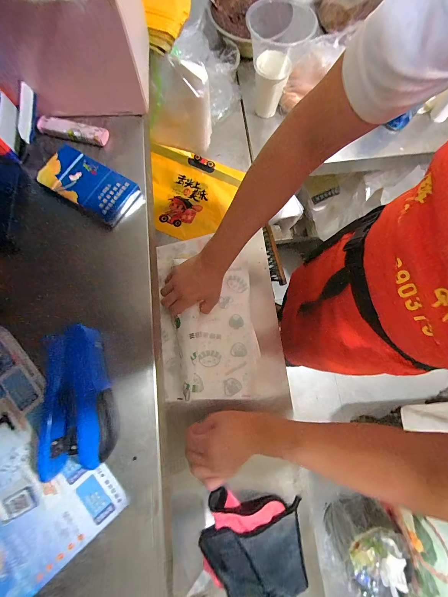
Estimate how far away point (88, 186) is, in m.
0.27
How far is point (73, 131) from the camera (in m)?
0.28
